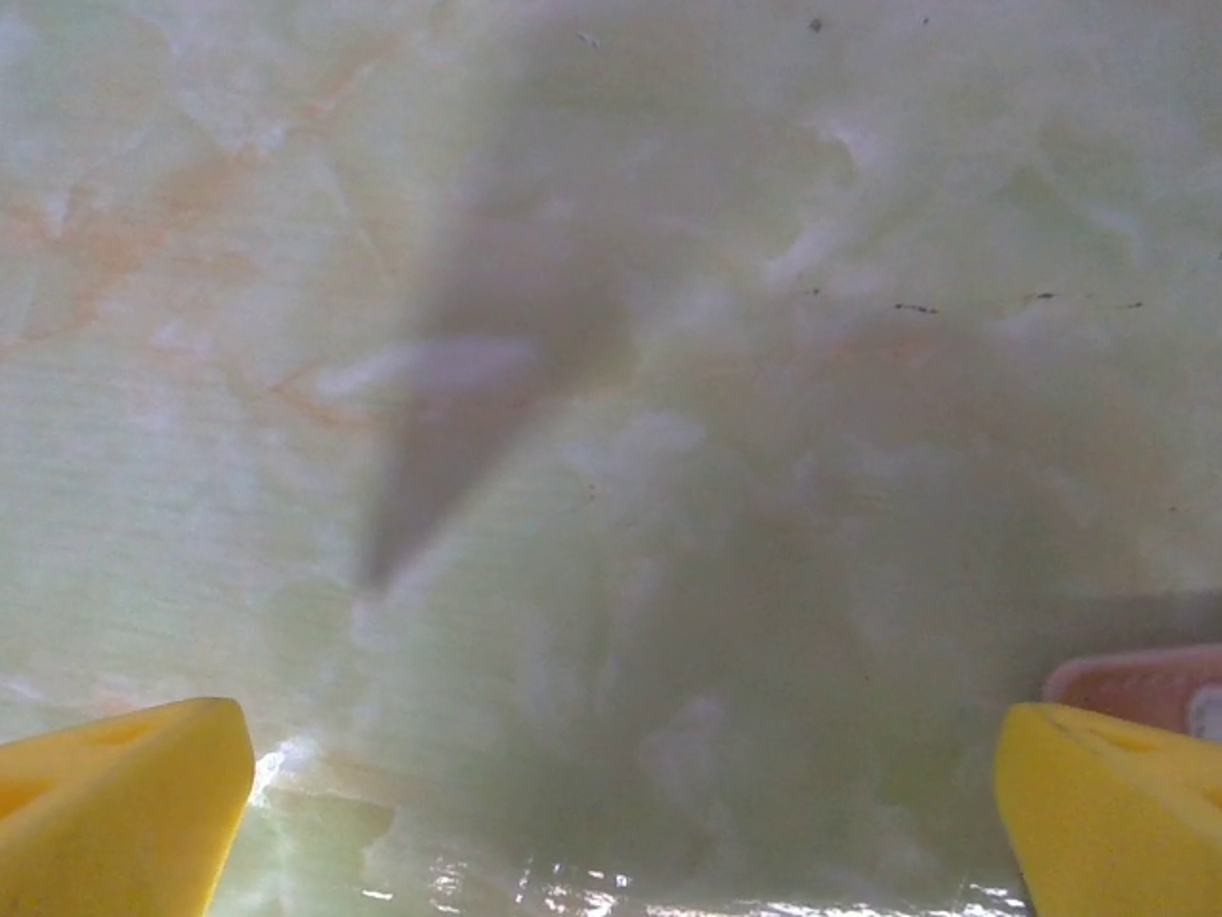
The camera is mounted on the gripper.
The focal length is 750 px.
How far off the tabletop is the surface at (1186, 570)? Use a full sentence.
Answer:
Measured up from the tabletop, the surface at (1186, 570) is at 0.00 metres.
